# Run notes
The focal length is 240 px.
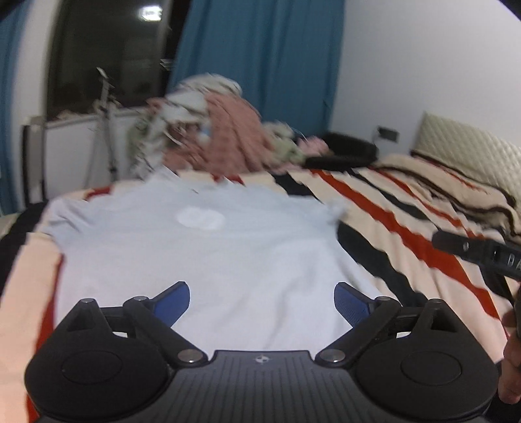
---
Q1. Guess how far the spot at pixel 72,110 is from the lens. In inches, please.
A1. 49.0 in.

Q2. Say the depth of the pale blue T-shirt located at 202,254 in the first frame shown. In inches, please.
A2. 17.1 in.

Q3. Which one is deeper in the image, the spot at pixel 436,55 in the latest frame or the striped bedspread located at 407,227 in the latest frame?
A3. The spot at pixel 436,55 in the latest frame.

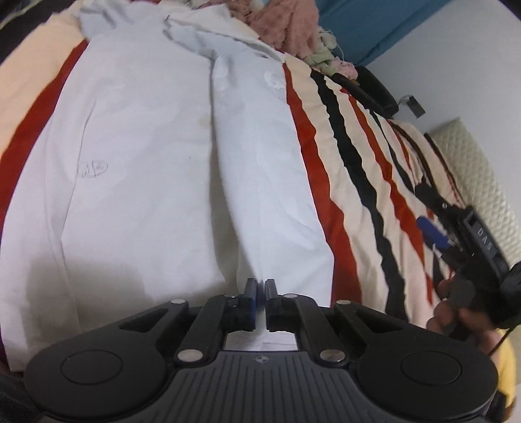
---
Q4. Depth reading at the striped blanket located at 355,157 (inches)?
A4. 24.7 in.

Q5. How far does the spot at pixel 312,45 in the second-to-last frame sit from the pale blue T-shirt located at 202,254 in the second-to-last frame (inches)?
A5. 86.2 in.

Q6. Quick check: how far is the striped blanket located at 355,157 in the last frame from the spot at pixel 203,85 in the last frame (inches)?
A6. 18.3 in.

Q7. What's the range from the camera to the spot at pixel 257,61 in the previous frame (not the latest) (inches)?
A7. 64.1 in.

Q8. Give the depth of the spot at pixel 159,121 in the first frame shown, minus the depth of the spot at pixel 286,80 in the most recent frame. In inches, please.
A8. 24.5 in.

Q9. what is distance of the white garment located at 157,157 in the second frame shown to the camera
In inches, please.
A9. 9.1 in.

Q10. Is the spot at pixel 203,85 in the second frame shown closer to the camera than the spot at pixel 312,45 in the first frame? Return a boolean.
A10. True

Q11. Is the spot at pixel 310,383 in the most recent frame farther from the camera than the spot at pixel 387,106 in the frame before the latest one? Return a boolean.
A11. False

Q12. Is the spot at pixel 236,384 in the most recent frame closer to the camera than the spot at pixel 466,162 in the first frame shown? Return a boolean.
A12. True

